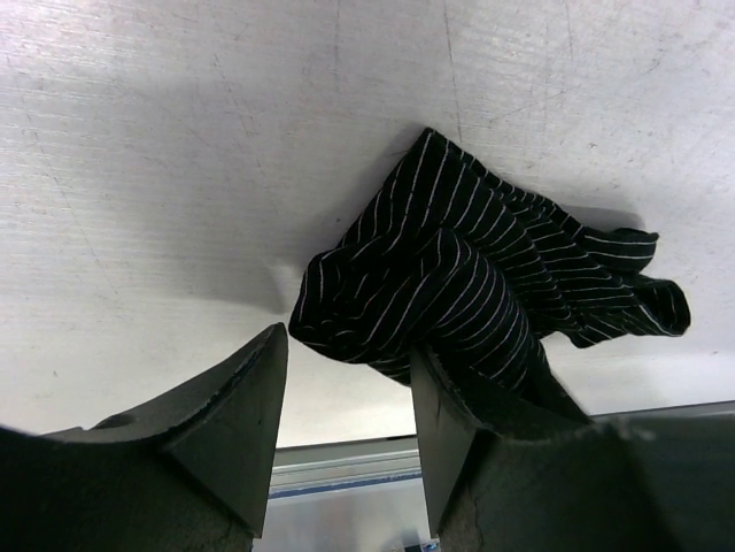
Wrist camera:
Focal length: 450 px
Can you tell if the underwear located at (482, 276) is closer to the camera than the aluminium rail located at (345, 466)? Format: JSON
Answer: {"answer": true}
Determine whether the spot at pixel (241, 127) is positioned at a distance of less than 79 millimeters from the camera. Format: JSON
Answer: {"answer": false}
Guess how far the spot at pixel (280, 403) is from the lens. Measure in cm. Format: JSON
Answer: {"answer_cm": 13.9}
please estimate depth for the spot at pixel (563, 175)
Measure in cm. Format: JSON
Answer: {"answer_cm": 13.3}
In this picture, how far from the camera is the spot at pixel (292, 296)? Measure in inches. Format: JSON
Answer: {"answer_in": 6.0}
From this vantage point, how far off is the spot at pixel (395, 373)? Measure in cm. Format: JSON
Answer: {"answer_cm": 14.3}
